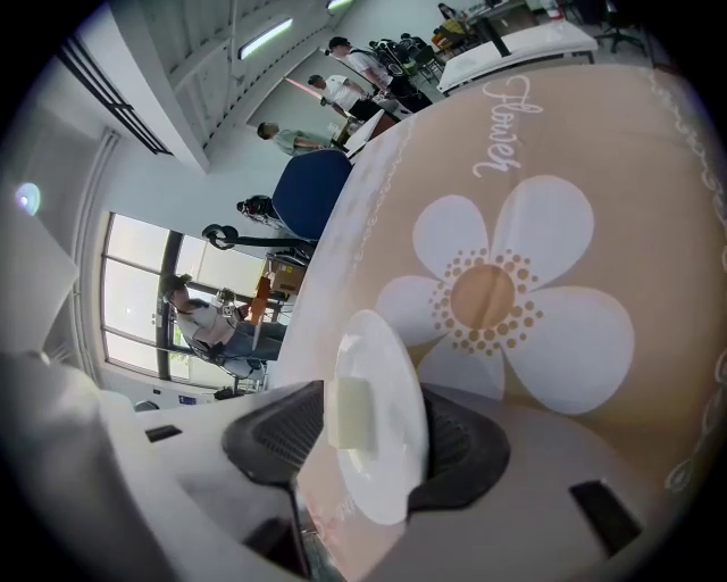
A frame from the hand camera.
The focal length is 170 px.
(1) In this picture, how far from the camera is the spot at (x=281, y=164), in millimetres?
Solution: That's 2584 millimetres.
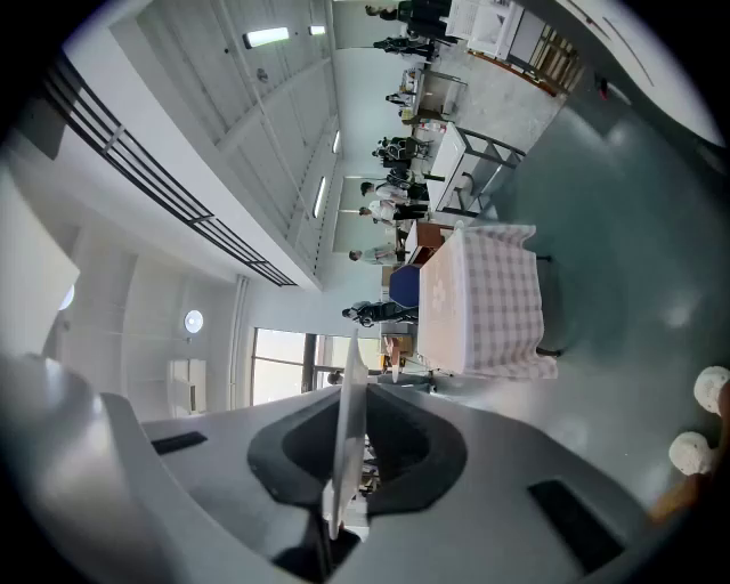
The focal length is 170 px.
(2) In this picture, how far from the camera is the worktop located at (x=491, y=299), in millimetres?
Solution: That's 605 millimetres.
